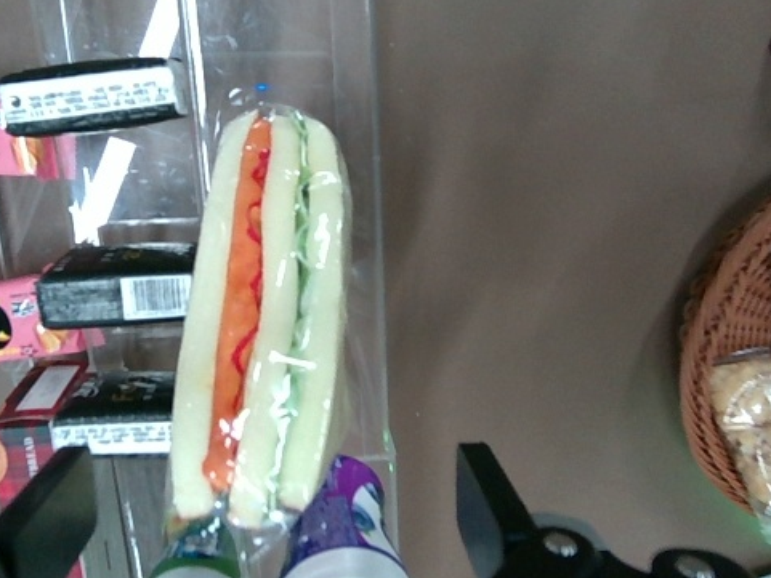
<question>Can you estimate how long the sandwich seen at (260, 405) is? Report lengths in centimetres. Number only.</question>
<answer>15.2</answer>
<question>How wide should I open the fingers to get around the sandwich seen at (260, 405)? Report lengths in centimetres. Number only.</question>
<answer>5.2</answer>
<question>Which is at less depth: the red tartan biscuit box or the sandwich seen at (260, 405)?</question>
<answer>sandwich</answer>
